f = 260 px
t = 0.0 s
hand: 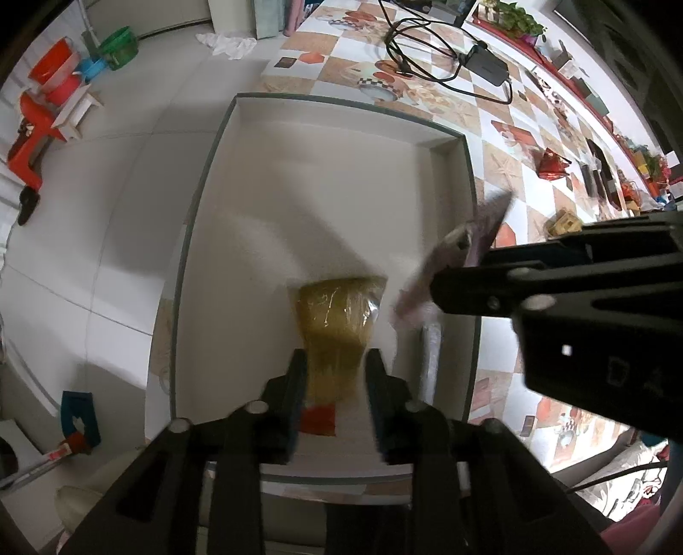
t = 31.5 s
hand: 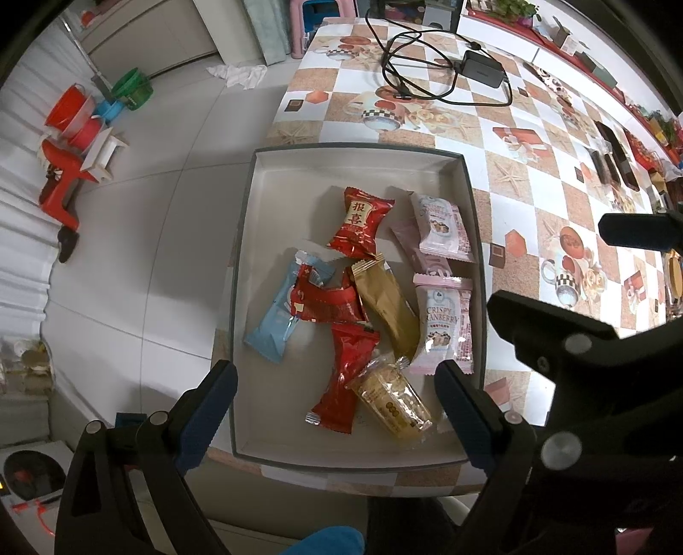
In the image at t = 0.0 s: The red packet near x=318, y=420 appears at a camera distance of 6.4 inches.
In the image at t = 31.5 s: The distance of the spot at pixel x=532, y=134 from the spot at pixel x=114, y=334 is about 56.8 inches.
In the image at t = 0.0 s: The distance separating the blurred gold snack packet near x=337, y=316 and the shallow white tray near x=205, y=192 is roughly 5.0 inches.
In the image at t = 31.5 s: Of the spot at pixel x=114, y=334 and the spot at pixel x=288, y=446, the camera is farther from the spot at pixel x=114, y=334.
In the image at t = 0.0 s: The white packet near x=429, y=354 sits 7.2 inches from the camera.
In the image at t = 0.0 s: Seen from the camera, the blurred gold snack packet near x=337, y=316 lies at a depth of 6.5 inches.
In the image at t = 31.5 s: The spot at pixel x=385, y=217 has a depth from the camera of 9.3 inches.
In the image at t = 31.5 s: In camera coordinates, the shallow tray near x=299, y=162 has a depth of 9.5 inches.
